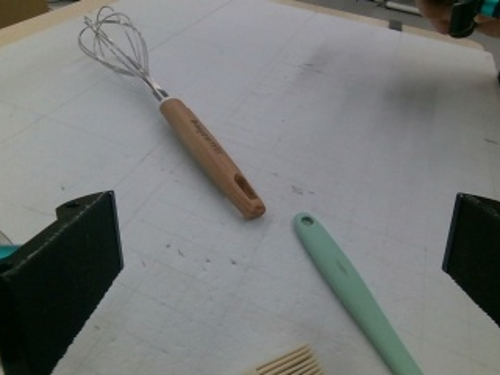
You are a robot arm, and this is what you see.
Which way, left or right in the camera's view, would the mint-green plastic spatula handle located at (339, 272) move if kicked on the side turned away from the wooden handle located at (203, 146)?
left

If I put my fingers on the left side of the mint-green plastic spatula handle located at (339, 272), from the camera's view, are they between the mint-green plastic spatula handle located at (339, 272) and the wooden handle located at (203, 146)?
yes

Which side of the photo, top or bottom, should a crop start from so that the wooden handle located at (203, 146) disappears before the mint-green plastic spatula handle located at (339, 272)?
top

